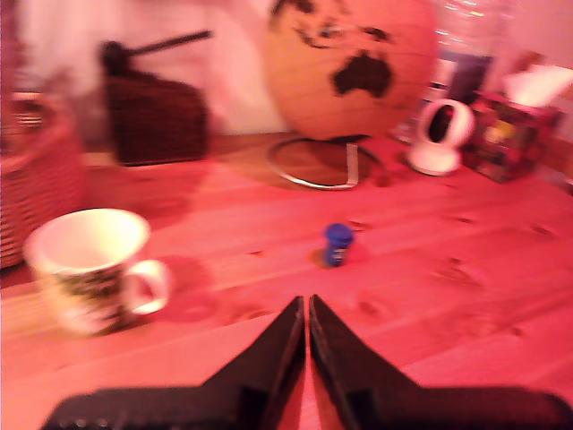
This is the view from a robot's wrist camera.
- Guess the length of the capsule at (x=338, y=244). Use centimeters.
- 4.8 centimeters.
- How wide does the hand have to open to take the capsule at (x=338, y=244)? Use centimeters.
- 2.4 centimeters.
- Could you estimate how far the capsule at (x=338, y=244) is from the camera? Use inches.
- 16.9 inches.
